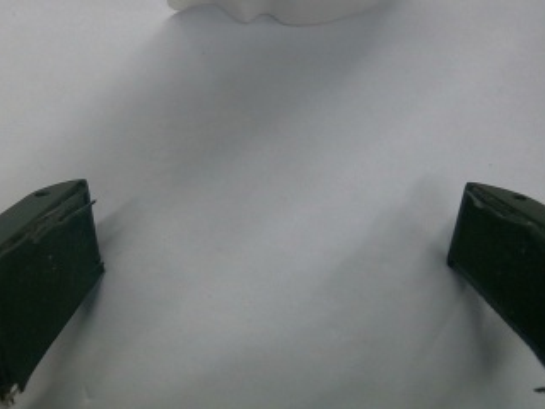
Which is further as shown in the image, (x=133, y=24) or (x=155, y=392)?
(x=133, y=24)

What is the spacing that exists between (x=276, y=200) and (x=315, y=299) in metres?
0.029

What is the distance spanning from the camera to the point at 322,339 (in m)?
0.091

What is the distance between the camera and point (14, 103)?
0.110 meters

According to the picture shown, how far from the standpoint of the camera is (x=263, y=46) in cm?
12.8

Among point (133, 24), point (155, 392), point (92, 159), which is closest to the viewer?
point (155, 392)

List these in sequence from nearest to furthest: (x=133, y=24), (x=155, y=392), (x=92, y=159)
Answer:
(x=155, y=392), (x=92, y=159), (x=133, y=24)

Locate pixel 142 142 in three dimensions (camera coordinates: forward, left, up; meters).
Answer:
(0.109, 0.039, 0.019)

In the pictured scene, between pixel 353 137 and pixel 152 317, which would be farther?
pixel 353 137

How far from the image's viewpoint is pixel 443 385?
9.0 centimetres

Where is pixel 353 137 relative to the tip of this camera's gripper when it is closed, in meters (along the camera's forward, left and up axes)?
(0.003, -0.022, 0.023)

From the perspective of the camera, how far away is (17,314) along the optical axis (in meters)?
0.058

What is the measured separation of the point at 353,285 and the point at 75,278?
0.217 ft

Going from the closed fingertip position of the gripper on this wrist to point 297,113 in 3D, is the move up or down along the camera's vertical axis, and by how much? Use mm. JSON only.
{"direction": "up", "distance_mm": 31}

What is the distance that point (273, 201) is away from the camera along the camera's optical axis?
104 mm

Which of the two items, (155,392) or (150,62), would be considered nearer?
(155,392)

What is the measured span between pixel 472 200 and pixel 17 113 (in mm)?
126

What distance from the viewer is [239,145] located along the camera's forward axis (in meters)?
0.111

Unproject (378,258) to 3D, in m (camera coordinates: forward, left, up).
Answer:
(0.101, -0.028, -0.014)

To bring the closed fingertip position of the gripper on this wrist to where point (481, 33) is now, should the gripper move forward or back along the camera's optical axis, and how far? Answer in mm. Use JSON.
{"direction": "forward", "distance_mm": 26}

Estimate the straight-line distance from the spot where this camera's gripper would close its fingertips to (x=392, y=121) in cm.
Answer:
4.5

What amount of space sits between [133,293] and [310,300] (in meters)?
0.045

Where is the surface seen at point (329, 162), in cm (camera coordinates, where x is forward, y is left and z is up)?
(11.1, -1.7, 1.2)

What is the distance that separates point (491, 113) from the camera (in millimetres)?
124

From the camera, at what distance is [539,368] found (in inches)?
3.43

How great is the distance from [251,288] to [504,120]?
0.321 feet

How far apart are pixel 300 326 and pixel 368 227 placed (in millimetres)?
33
